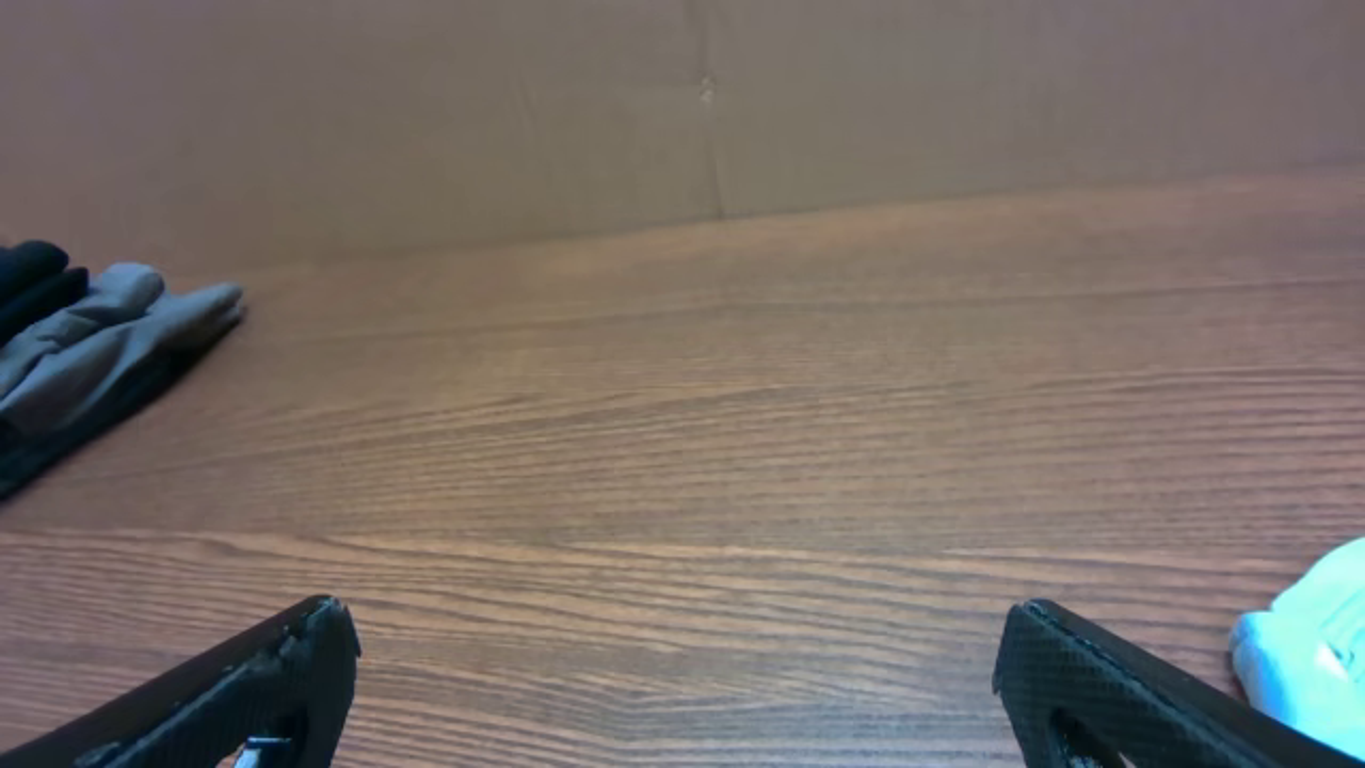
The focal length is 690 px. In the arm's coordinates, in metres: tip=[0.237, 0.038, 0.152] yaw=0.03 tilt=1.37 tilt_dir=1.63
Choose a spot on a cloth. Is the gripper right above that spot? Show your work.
Cloth: pixel (1295, 643)
Where the gripper would land: below the image
Error right in the image ≈ 0.172 m
Error up in the image ≈ 0.069 m
Image right, in the arm's axes = (cos(yaw), sin(yaw)) = (cos(0.03), sin(0.03)) = (1.000, 0.030)
Image up, in the arm's axes = (-sin(yaw), cos(yaw)) = (-0.030, 1.000)
Move = error right · image right + error up · image up = 0.172 · (1.000, 0.030) + 0.069 · (-0.030, 1.000) = (0.170, 0.074) m
Goal = tip + move = (0.237, 0.038) + (0.170, 0.074) = (0.407, 0.112) m
Length of the move = √(0.170² + 0.074²) = 0.185 m
Lined up (within 0.02 m)? 0.185 ≥ 0.02, so no
